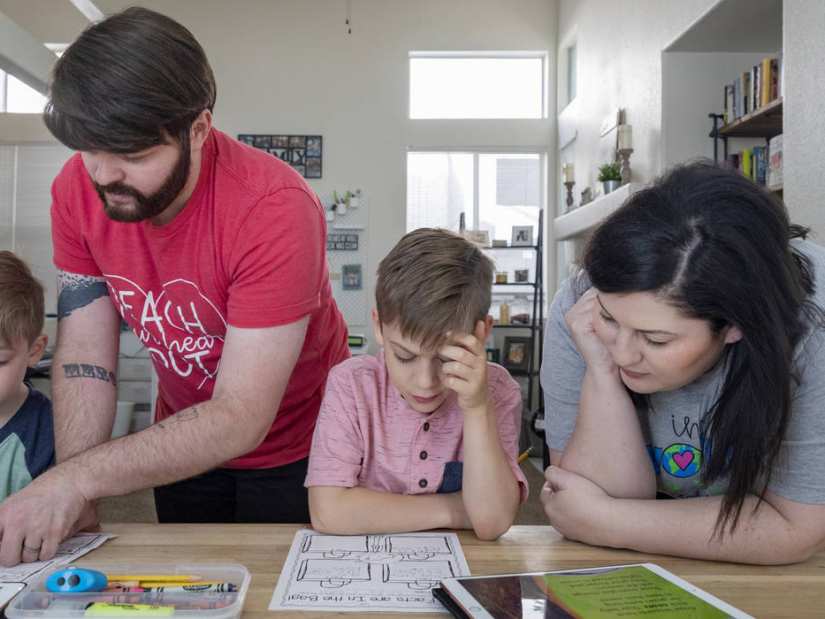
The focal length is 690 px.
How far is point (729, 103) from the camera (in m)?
3.560
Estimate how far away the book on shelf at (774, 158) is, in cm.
297.9
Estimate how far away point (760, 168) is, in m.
3.299
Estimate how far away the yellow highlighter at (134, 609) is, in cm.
60.8
